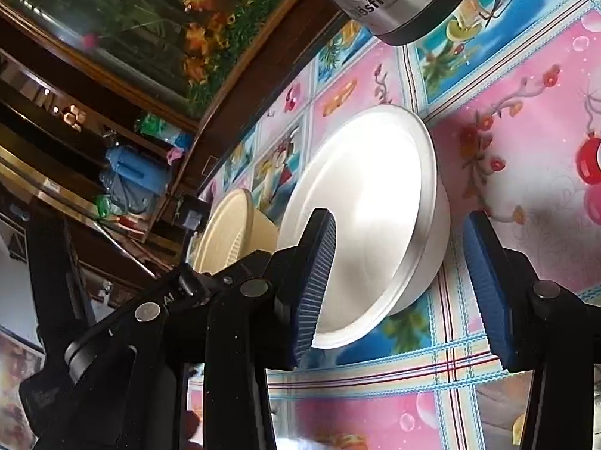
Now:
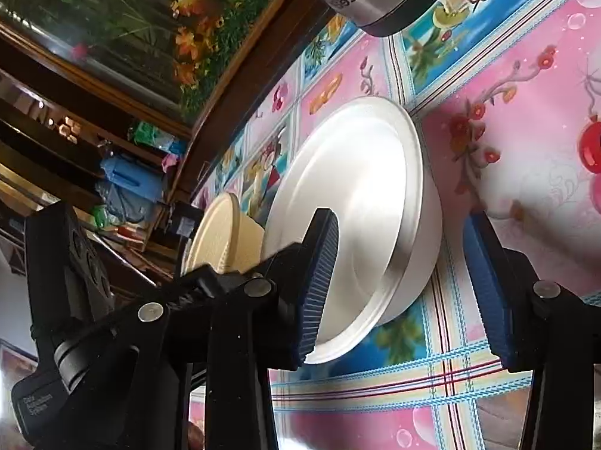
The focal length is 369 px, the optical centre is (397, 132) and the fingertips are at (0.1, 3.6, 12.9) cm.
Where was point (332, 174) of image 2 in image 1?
[347, 177]
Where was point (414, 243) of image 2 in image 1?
[426, 240]
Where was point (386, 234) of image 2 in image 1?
[399, 233]
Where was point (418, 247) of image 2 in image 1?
[429, 243]
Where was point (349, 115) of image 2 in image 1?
[366, 122]
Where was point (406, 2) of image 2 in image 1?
[422, 14]
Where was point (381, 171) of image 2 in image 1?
[396, 174]
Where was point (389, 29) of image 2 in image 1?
[404, 39]
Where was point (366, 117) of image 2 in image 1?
[383, 124]
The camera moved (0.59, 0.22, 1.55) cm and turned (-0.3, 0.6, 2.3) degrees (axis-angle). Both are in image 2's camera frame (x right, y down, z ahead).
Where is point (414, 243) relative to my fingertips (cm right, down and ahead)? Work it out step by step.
In image 1: (426, 240)
Lens distortion: too large to triangulate
Estimated depth ≈ 12.1 cm
Right of the camera ≈ 0.6 cm
Down from the camera ≈ 3.8 cm
From the fingertips = (right, down, depth) − fingertips = (0.6, 3.8, 12.1) − (0.1, 3.6, 12.9) = (0.5, 0.2, -0.8) cm
If I closed now, would that point be between the fingertips? yes
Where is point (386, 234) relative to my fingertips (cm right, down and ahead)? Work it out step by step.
In image 1: (399, 233)
Lens distortion: too large to triangulate
Estimated depth ≈ 18.3 cm
Right of the camera ≈ -0.6 cm
Down from the camera ≈ 5.2 cm
From the fingertips = (right, down, depth) − fingertips = (-0.6, 5.2, 18.3) − (0.1, 3.6, 12.9) = (-0.7, 1.6, 5.4) cm
If I closed now, would that point be between the fingertips? no
